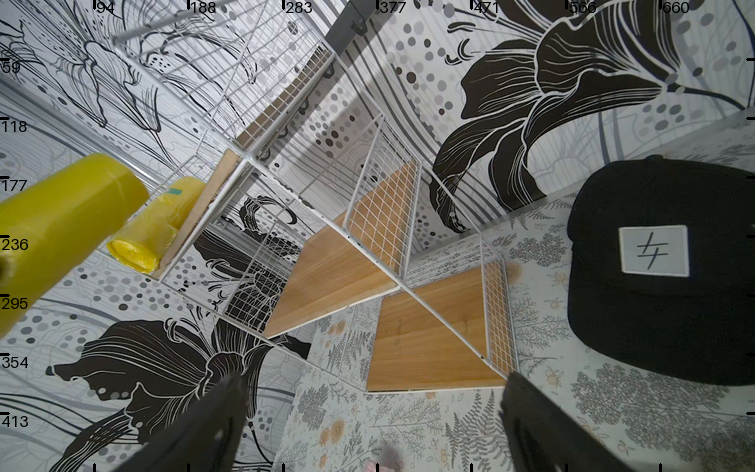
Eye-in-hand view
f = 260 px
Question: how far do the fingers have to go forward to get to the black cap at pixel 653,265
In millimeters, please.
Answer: 172

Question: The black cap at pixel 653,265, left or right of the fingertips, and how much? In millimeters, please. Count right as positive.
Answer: 289

